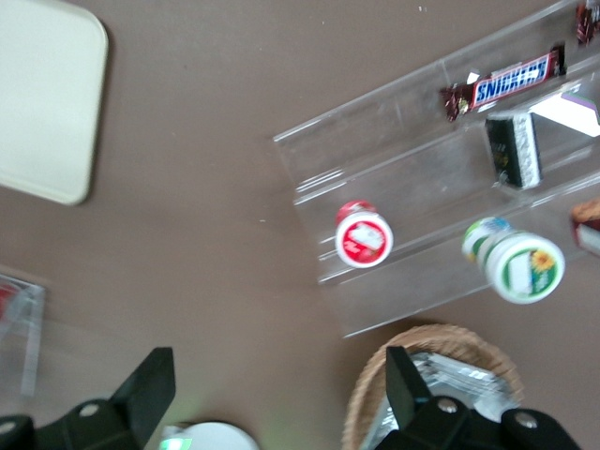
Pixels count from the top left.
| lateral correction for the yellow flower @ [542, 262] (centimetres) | right: 20.0 |
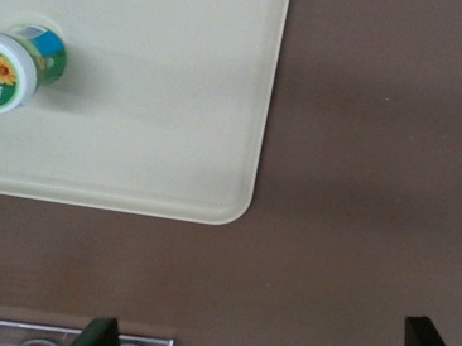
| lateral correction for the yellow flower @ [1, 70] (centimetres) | left: 19.0 |
